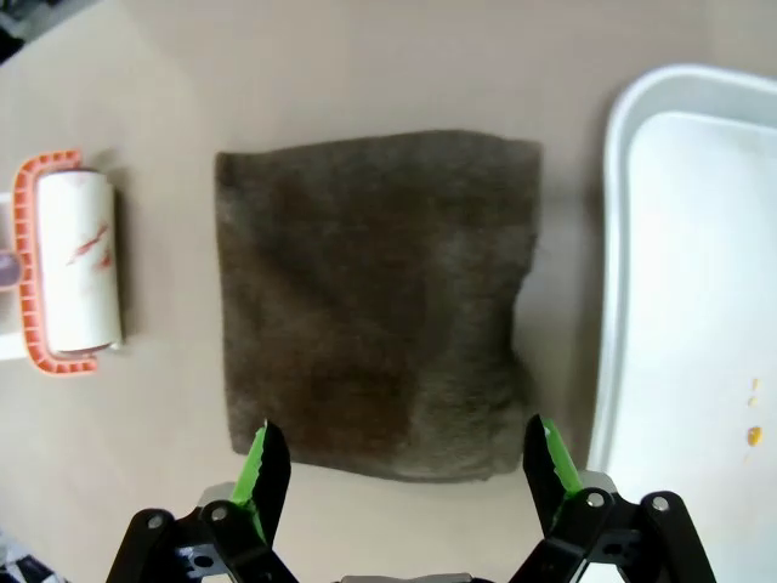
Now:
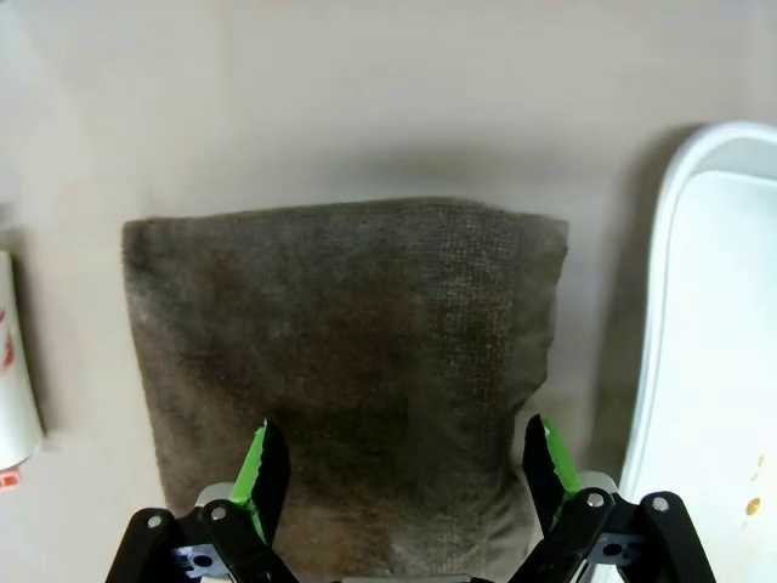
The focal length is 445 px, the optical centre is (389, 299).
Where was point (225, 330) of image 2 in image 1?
[289, 230]
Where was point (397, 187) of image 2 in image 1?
[421, 125]
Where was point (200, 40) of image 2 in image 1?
[277, 25]
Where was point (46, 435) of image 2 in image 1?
[125, 339]
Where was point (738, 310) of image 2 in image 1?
[713, 229]
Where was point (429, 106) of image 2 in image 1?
[444, 67]
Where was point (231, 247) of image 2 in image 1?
[297, 167]
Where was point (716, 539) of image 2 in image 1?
[718, 466]
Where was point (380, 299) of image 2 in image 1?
[404, 200]
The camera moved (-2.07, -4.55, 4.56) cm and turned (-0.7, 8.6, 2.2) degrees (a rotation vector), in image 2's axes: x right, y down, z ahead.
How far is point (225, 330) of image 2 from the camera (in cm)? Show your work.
In image 1: (289, 230)
Lens distortion: too large to triangulate
Estimated depth ≈ 15.6 cm
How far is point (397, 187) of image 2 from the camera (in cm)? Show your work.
In image 1: (421, 125)
Lens distortion: too large to triangulate
Estimated depth ≈ 15.3 cm
